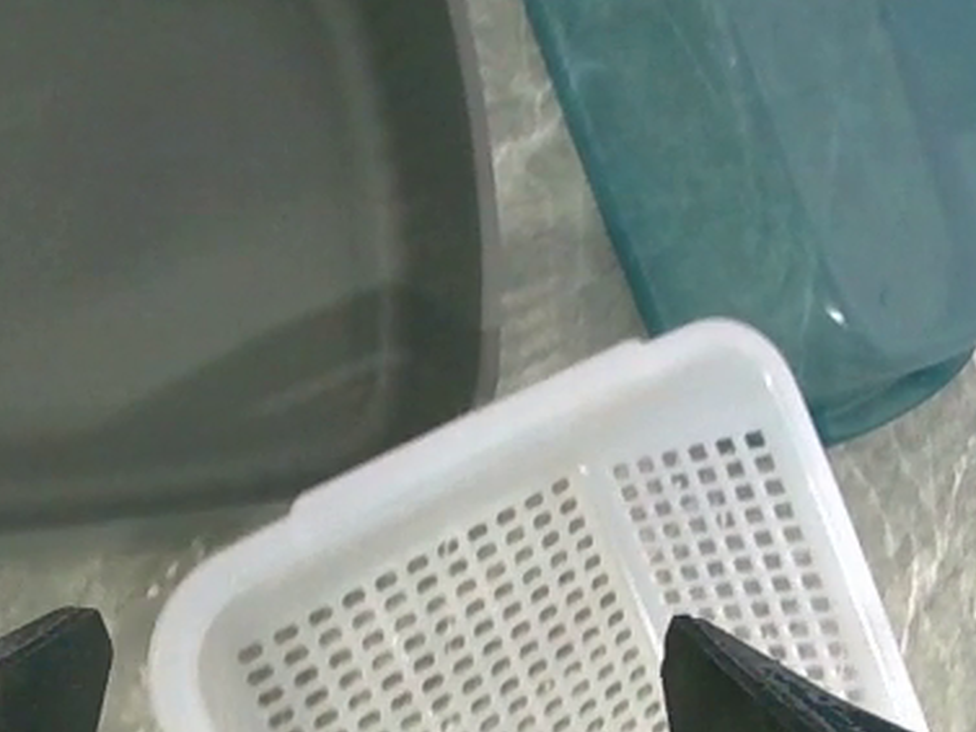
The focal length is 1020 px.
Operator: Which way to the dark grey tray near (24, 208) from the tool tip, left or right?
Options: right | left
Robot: left
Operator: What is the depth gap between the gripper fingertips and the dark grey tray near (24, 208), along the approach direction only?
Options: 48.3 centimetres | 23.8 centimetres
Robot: 23.8 centimetres
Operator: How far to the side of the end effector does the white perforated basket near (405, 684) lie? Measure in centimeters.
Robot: Left by 1.0 centimetres
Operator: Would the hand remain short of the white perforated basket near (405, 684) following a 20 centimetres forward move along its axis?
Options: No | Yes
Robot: No
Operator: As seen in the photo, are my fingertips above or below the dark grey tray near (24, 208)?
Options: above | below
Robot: below
